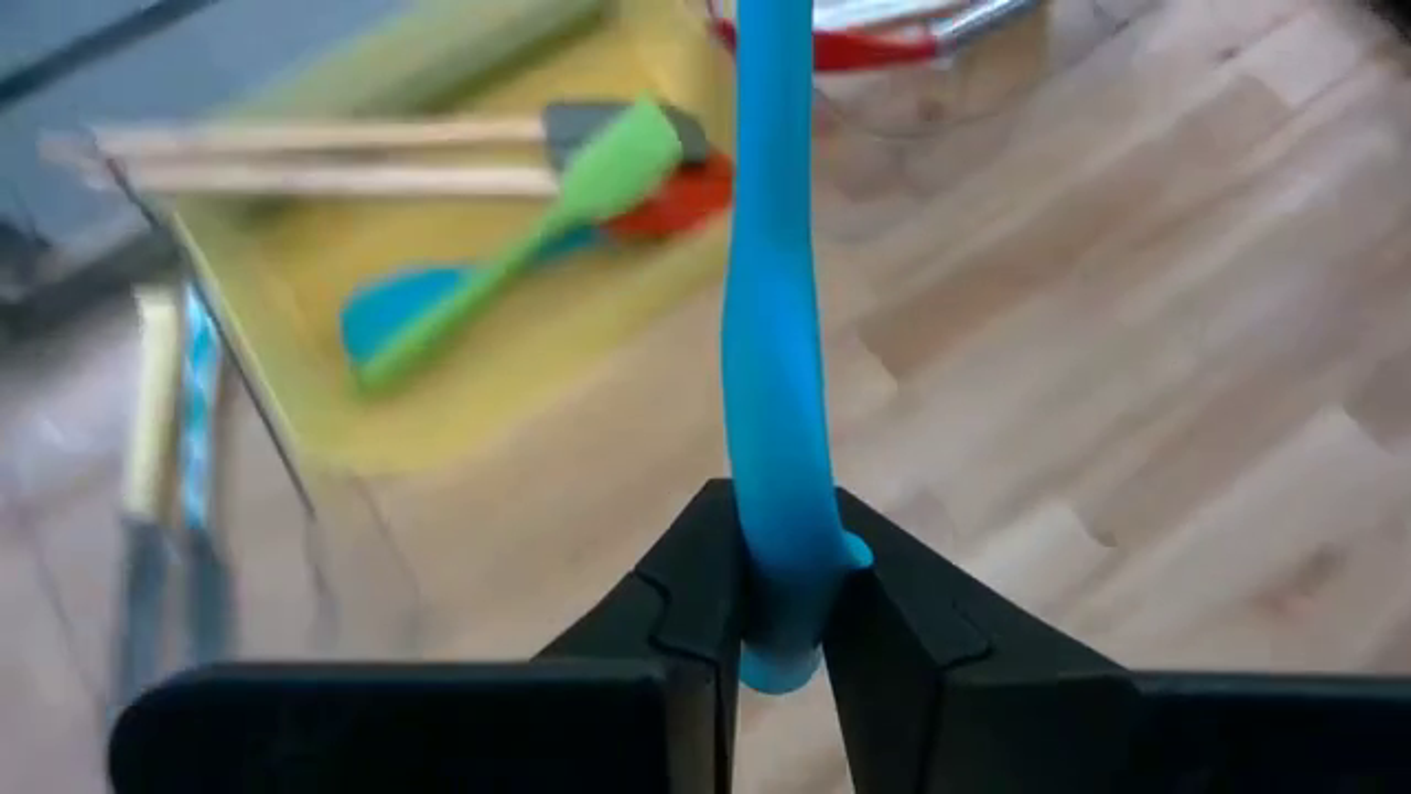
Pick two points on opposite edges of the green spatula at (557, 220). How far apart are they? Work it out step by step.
Actual size ~ 20.2 cm
Opposite edges: (366, 388), (672, 121)
Size in pixels = sqrt((672 - 366)**2 + (388 - 121)**2) = 406 px
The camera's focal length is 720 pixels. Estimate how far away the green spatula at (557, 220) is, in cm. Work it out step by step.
Distance from the camera = focal length * actual size / size in pixels = 720 * 20.2 / 406 = 35.8 cm
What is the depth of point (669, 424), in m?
0.356
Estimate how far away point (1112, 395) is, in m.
0.357
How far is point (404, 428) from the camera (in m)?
0.356
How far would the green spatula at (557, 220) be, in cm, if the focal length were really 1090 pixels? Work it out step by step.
Distance from the camera = focal length * actual size / size in pixels = 1090 * 20.2 / 406 = 54.2 cm
